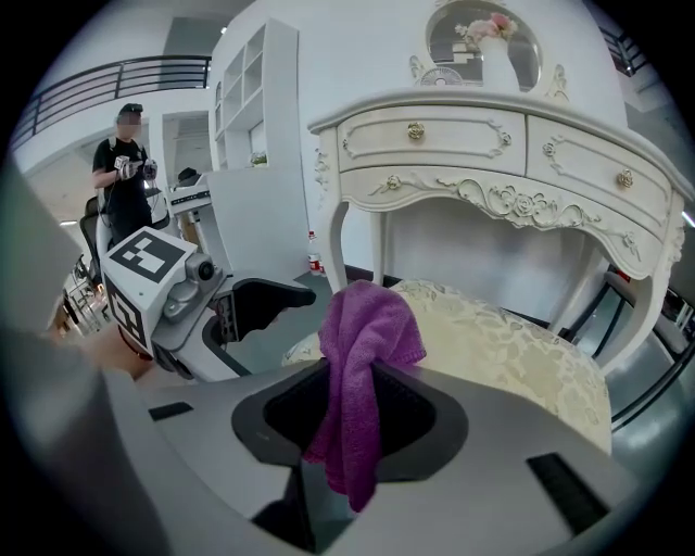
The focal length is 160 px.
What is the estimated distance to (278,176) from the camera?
84.5 centimetres

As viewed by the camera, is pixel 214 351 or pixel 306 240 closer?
pixel 214 351

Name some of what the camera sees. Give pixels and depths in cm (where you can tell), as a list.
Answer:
- cushion (510, 346)
- cloth (365, 327): 11.3 cm
- white carved dressing table (489, 141)

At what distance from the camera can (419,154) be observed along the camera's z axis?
0.835 feet

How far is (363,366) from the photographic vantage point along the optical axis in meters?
0.097

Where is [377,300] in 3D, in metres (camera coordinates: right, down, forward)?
(0.021, 0.016, 0.124)

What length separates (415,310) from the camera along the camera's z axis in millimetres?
185

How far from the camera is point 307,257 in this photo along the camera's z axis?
3.932 feet

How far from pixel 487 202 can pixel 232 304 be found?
16.59 inches

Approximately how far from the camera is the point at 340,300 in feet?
0.426

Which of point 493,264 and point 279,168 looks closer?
point 493,264

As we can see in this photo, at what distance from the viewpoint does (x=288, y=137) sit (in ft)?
2.581

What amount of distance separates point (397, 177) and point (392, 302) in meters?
0.283

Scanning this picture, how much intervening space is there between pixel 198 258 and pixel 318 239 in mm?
394

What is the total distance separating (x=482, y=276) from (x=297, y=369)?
84.1cm

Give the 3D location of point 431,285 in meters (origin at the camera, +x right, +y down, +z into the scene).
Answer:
(0.122, 0.009, 0.230)

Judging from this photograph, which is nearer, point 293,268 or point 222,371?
point 222,371

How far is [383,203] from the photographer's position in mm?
333
